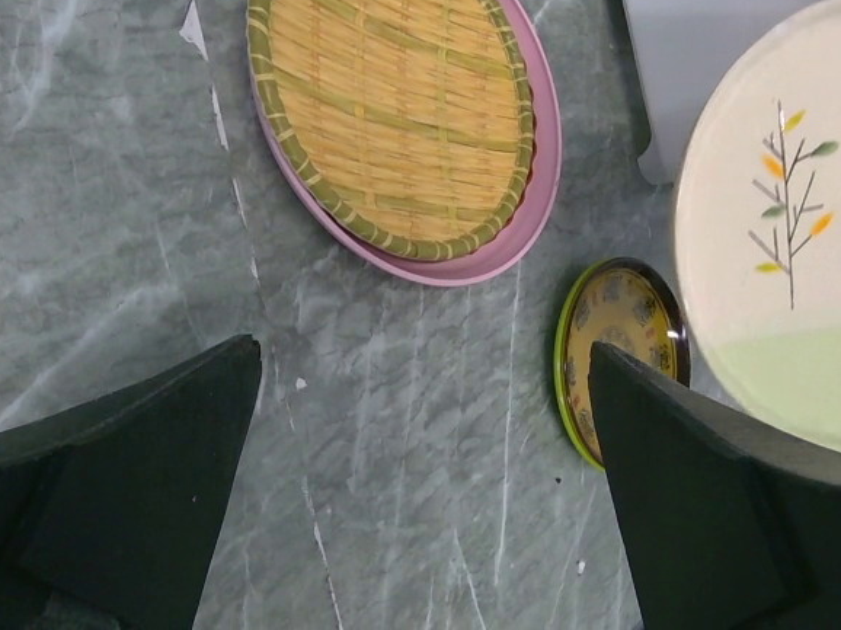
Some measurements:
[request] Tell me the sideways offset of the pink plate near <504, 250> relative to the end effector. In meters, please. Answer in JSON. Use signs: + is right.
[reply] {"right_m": 0.036}
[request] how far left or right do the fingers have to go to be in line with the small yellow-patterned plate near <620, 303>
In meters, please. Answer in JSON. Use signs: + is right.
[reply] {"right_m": 0.131}
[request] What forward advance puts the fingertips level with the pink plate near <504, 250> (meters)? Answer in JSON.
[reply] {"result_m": 0.137}
